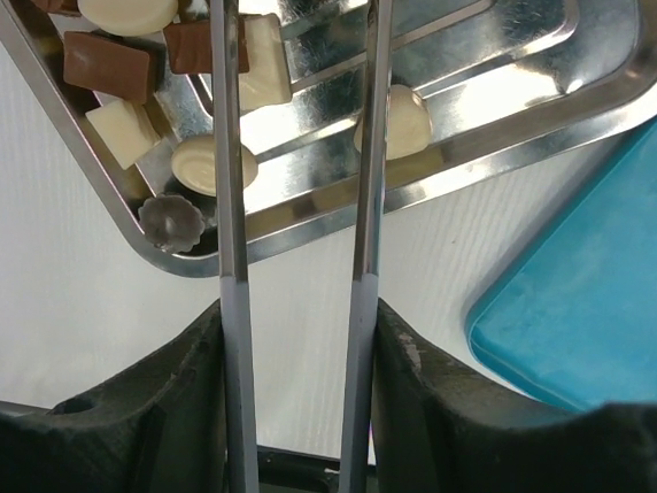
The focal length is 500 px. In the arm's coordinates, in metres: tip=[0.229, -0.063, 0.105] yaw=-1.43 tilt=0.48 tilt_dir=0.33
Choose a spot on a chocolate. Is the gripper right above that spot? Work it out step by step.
Chocolate: pixel (110, 68)
Where the gripper would land: (320, 210)
Error right in the image ≈ -0.084 m
Error up in the image ≈ 0.062 m
Image right, in the arm's axes = (cos(yaw), sin(yaw)) = (cos(-1.43), sin(-1.43)) = (0.140, -0.990)
Image up, in the arm's axes = (-sin(yaw), cos(yaw)) = (0.990, 0.140)
Move = error right · image right + error up · image up = -0.084 · (0.140, -0.990) + 0.062 · (0.990, 0.140) = (0.050, 0.092) m
New position = tip + move = (0.229, -0.063) + (0.050, 0.092) = (0.279, 0.029) m
Length of the move = √(0.050² + 0.092²) = 0.105 m
Lined up (within 0.02 m)? 0.105 ≥ 0.02, so no
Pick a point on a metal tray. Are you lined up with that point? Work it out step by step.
Metal tray: pixel (547, 54)
Where the gripper would land: (320, 210)
Error right in the image ≈ 0.091 m
Error up in the image ≈ 0.067 m
Image right, in the arm's axes = (cos(yaw), sin(yaw)) = (cos(-1.43), sin(-1.43)) = (0.140, -0.990)
Image up, in the arm's axes = (-sin(yaw), cos(yaw)) = (0.990, 0.140)
Move = error right · image right + error up · image up = 0.091 · (0.140, -0.990) + 0.067 · (0.990, 0.140) = (0.079, -0.081) m
New position = tip + move = (0.229, -0.063) + (0.079, -0.081) = (0.308, -0.144) m
Length of the move = √(0.079² + (-0.081)²) = 0.113 m
Lined up (within 0.02 m)? 0.113 ≥ 0.02, so no
